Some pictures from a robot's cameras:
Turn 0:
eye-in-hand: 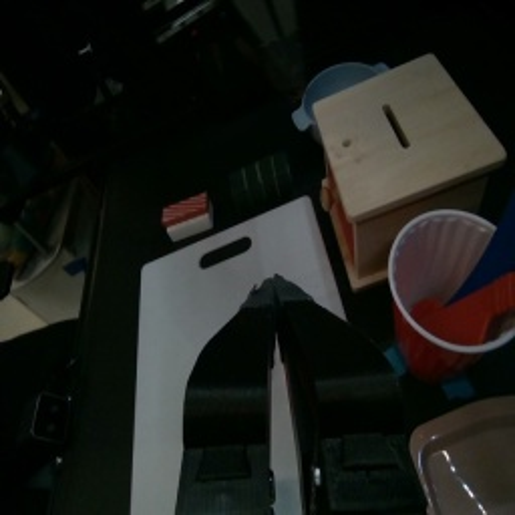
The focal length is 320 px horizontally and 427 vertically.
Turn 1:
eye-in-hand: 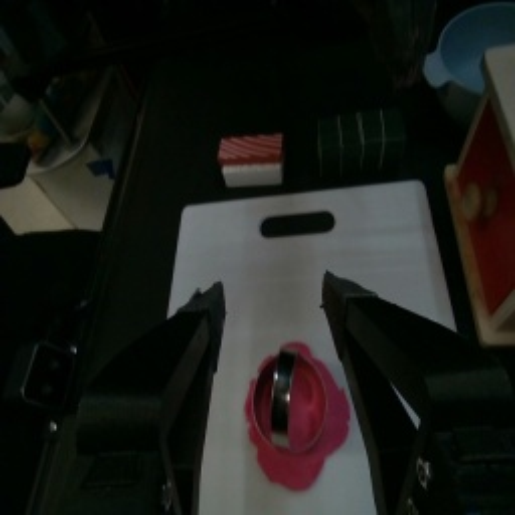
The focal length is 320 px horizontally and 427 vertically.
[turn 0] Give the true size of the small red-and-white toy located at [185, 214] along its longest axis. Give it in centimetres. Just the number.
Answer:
7.3
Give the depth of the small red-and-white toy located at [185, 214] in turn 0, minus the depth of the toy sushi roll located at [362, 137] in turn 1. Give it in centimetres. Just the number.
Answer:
13.9
